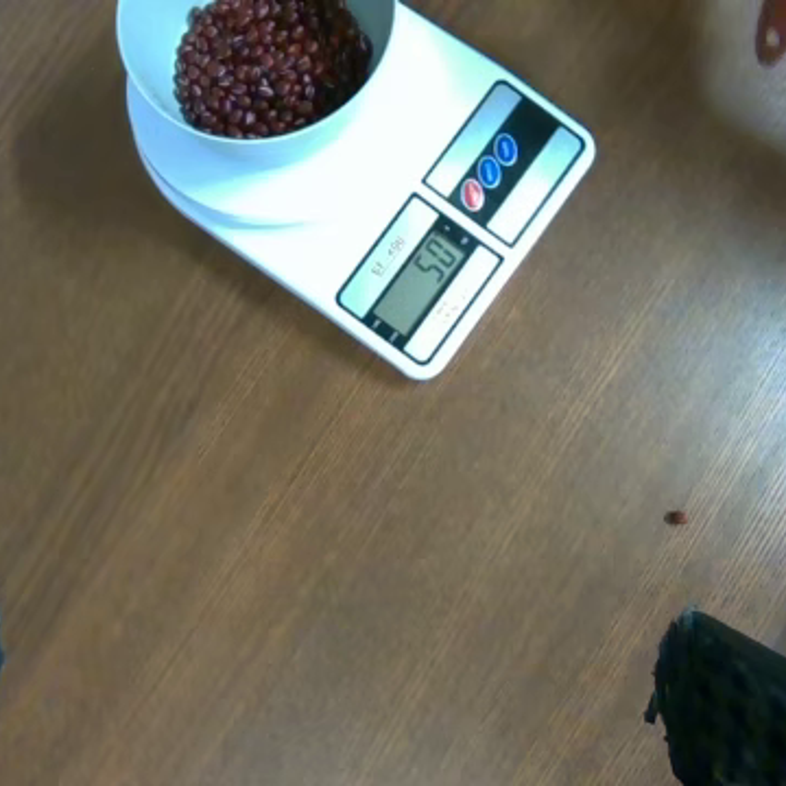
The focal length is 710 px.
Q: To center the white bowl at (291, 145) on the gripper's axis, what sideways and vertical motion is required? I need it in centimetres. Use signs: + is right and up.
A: [-2.1, 3.4]
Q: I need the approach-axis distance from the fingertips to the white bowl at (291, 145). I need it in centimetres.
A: 24.6
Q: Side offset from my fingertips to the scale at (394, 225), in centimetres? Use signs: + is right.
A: 2.6
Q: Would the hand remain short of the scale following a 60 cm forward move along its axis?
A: no
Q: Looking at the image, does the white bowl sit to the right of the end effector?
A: no
